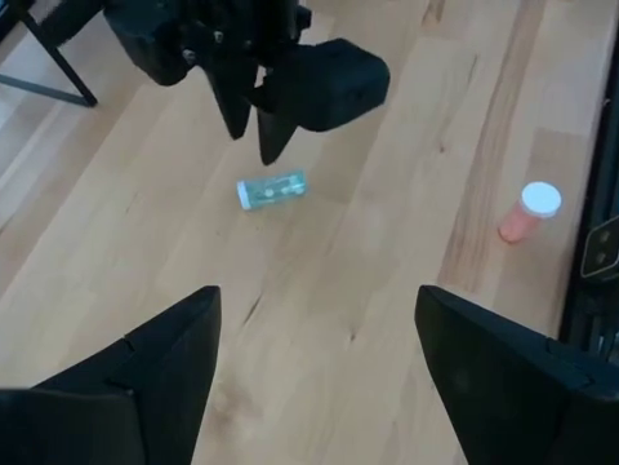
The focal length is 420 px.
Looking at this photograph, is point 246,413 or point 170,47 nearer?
point 170,47

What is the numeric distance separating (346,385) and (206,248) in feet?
0.57

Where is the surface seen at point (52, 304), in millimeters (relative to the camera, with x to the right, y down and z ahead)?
(-245, 68, 377)

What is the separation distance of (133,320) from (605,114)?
48.7cm

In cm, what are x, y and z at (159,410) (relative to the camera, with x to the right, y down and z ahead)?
(-2.5, 2.9, 6.7)

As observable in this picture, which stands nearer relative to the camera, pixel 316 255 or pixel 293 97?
pixel 293 97

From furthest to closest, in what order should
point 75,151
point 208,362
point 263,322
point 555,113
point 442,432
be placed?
1. point 75,151
2. point 555,113
3. point 263,322
4. point 442,432
5. point 208,362

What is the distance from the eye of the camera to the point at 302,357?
13.50 inches

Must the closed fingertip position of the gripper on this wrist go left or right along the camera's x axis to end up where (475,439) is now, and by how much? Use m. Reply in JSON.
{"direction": "right", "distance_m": 0.029}

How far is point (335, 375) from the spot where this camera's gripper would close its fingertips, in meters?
0.24

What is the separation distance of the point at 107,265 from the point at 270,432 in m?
0.22

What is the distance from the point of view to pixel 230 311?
0.36m

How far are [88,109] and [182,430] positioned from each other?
1.632 ft

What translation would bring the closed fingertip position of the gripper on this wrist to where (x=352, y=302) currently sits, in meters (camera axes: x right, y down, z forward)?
(0.034, 0.040, 0.249)

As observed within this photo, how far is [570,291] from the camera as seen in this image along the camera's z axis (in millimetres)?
352

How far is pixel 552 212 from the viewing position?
1.028 feet

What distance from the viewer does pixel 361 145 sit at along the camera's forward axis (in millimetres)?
423

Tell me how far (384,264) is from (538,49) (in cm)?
29.2

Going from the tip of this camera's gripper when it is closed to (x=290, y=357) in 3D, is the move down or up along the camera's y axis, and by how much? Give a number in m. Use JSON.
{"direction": "down", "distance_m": 0.083}

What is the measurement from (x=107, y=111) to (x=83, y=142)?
47 millimetres

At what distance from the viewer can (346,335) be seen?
1.142ft

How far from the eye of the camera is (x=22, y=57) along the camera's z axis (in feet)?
1.71

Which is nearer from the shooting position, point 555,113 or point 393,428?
point 393,428

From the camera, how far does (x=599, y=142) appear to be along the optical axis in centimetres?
40.9

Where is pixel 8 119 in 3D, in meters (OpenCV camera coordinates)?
(-0.367, -0.137, 0.478)

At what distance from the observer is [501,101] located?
432mm

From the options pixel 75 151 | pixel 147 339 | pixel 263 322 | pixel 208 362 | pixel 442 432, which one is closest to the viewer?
pixel 147 339
